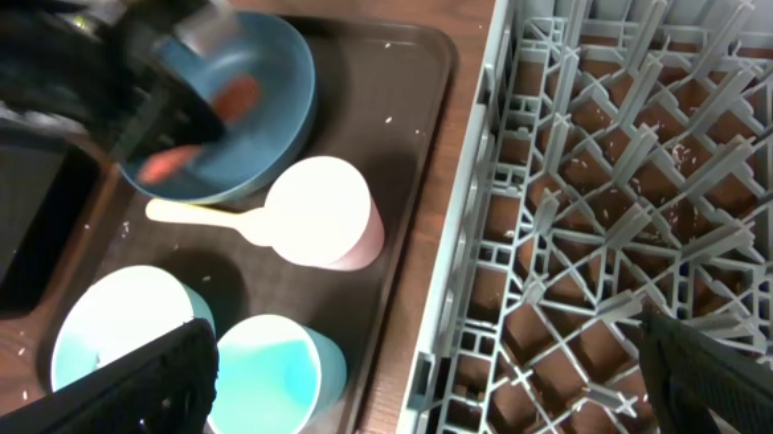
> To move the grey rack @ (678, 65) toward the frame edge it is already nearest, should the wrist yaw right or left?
left
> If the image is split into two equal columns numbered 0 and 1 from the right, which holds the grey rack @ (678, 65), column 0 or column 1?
column 0
